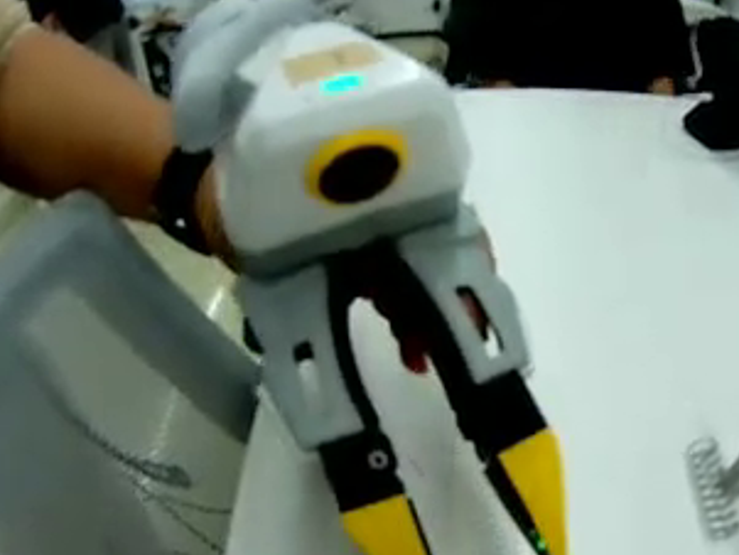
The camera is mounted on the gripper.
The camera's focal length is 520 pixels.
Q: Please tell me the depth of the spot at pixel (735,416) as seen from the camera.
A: 0.223 m
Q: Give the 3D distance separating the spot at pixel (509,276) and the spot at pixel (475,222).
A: 0.180 m
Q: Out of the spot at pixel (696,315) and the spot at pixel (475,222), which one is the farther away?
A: the spot at pixel (696,315)
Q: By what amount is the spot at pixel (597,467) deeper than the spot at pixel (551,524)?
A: 0.084 m
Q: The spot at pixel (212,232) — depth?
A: 0.212 m
